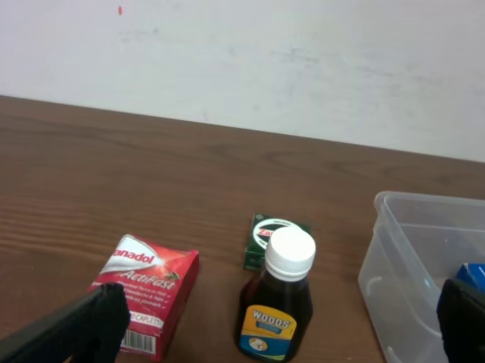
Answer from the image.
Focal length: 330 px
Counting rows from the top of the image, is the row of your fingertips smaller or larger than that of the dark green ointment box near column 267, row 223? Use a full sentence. The row number is larger for the fingertips.
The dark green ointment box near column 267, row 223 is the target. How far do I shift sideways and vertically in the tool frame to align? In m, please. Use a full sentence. The sideways and vertical offset from the gripper's axis to the dark green ointment box near column 267, row 223 is 0.009 m left and 0.118 m down.
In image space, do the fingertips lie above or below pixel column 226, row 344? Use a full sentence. The fingertips appear above pixel column 226, row 344 in the frame.
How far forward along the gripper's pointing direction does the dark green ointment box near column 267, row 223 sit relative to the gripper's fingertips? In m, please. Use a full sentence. Only counting the approach direction, the dark green ointment box near column 267, row 223 is forward of the fingertip plane by 0.220 m.
